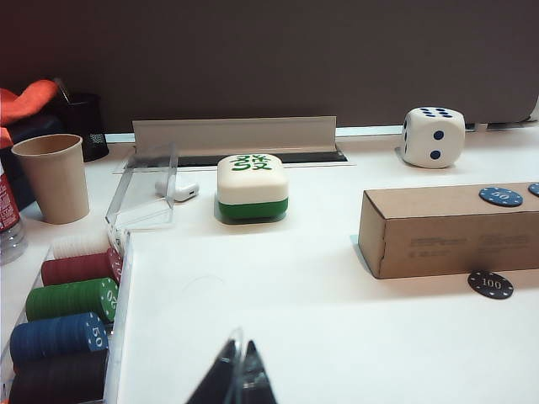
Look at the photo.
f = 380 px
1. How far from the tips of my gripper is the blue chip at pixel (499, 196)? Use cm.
36.7
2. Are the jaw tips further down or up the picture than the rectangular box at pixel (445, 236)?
Down
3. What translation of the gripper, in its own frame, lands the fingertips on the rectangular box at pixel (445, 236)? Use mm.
right 166, down 124, forward 238
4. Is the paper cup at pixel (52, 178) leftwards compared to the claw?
Yes
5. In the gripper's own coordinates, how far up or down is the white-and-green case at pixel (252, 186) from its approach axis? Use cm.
down 12.2
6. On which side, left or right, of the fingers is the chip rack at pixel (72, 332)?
left
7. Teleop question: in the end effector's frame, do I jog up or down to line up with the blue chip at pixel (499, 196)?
down
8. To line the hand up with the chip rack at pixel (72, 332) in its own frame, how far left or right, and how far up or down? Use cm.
left 13.2, down 12.6
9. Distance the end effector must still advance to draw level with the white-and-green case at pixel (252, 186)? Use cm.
33.8
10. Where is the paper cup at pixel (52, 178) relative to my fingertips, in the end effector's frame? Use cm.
left 25.5, down 11.2, forward 33.9
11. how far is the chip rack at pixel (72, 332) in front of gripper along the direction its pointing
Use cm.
12.2
